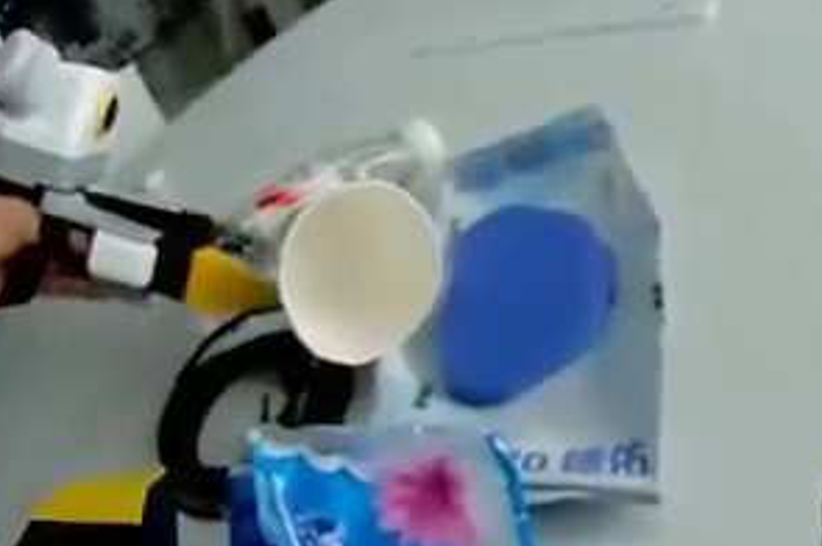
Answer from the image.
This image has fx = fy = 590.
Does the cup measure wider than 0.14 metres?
nope
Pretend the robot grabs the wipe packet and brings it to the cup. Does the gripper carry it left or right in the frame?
left
